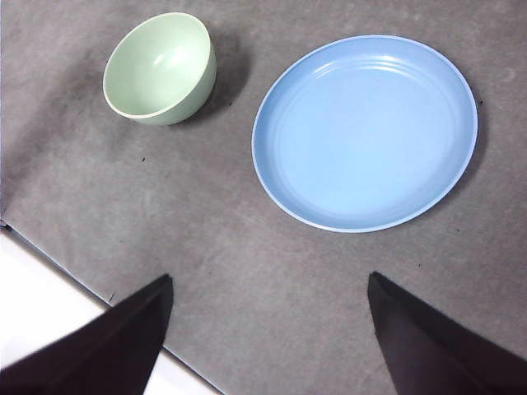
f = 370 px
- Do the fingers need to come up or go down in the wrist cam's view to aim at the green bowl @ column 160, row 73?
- Up
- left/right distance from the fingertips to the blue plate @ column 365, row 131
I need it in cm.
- 9.1 centimetres right
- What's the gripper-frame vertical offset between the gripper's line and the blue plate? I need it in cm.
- 0.1 centimetres up
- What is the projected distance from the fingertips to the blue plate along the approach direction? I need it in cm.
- 25.2 centimetres
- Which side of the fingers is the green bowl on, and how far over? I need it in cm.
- 13.6 centimetres left
